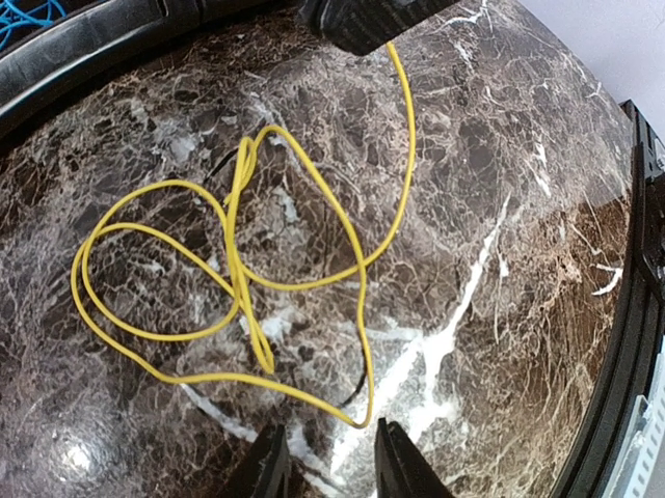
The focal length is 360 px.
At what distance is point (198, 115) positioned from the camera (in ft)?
0.461

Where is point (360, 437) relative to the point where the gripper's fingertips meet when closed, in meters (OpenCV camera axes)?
(0.011, 0.014, 0.025)

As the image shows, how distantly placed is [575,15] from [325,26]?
0.496 meters

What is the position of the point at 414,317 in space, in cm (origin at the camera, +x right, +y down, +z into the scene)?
(3.6, 2.7, 13.9)

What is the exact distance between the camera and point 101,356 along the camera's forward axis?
0.102m

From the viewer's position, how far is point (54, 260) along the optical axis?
106 mm

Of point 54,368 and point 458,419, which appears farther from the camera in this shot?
point 458,419

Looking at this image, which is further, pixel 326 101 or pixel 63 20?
pixel 326 101

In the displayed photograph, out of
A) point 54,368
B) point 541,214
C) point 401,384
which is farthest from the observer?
point 541,214

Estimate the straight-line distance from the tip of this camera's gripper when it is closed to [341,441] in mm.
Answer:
28

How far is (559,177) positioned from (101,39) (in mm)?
266

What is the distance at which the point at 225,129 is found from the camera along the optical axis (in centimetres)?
14.2

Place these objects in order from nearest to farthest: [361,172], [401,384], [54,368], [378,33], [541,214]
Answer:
[378,33] < [54,368] < [401,384] < [361,172] < [541,214]

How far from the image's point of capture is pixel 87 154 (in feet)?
0.397

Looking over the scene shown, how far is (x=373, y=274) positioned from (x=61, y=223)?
0.124 m

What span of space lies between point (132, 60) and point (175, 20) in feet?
0.135

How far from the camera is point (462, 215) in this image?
16.3 cm

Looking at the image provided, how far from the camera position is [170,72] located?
0.471ft

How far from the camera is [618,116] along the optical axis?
0.962ft

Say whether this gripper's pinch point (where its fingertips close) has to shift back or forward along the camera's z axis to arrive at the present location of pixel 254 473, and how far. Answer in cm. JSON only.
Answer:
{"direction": "back", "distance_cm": 2.5}

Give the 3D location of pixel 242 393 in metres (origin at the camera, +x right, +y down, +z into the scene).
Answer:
(-0.027, 0.049, 0.112)

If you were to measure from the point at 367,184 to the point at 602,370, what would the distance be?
0.603ft

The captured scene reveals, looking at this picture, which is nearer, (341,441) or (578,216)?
(341,441)

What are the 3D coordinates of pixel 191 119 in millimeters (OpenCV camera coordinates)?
(-57, -56, 139)

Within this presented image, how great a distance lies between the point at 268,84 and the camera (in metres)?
0.156

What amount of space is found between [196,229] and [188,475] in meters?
0.088

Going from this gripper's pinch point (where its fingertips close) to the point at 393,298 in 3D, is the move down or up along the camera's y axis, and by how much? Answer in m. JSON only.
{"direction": "up", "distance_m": 0.035}
